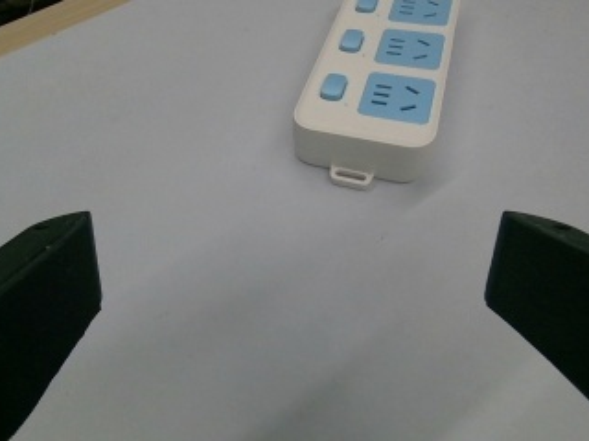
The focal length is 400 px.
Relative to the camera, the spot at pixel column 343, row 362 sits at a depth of 16.6 centimetres.
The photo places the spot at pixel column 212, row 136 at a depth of 24.1 centimetres.
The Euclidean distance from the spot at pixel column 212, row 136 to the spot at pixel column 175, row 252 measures 8.1 centimetres.
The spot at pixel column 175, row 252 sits 19.7 centimetres from the camera.
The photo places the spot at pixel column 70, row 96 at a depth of 26.9 centimetres.
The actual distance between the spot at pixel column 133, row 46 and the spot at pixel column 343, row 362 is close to 27.5 centimetres.
